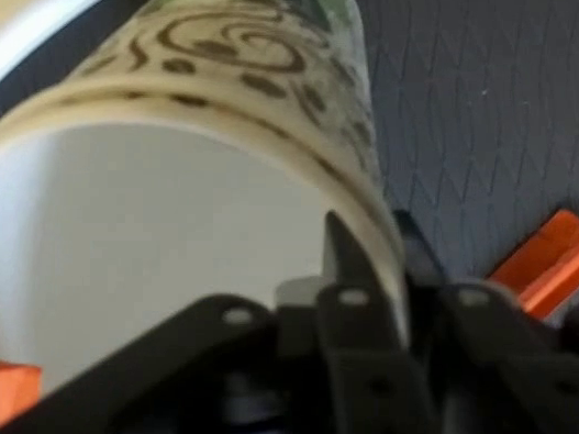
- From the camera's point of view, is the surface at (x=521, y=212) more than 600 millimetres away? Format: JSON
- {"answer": false}
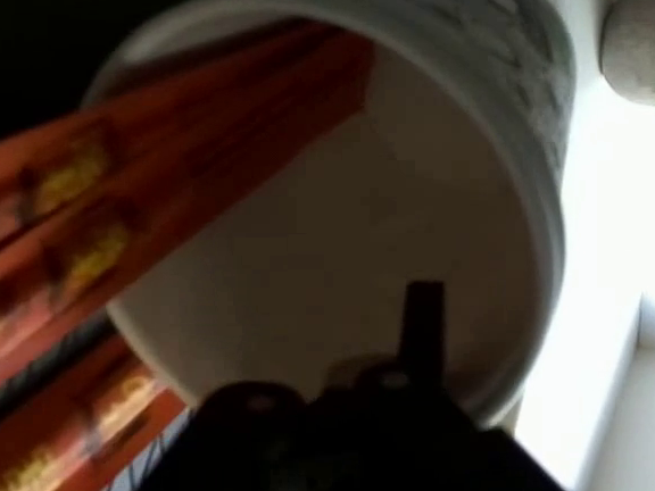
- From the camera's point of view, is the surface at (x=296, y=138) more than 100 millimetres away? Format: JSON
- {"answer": true}
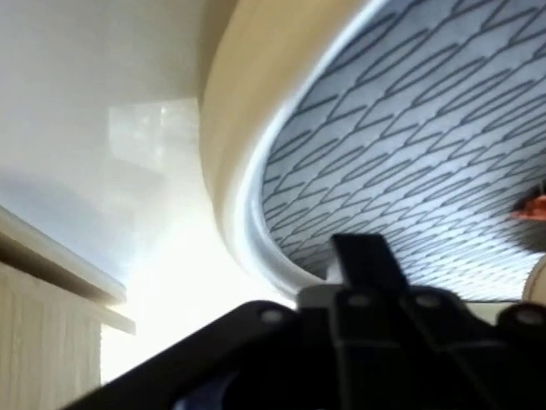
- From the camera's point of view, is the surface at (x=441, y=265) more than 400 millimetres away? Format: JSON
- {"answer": false}
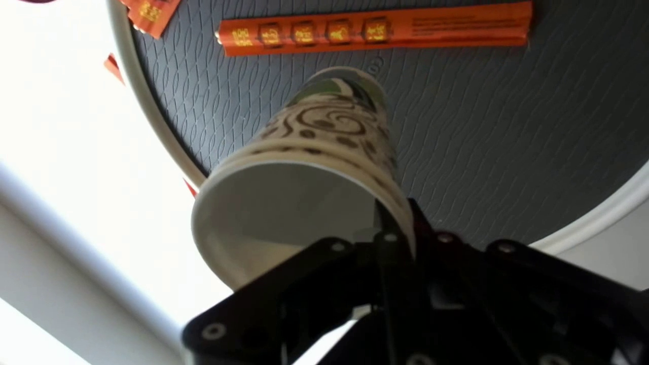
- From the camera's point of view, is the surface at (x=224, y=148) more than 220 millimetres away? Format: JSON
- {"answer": true}
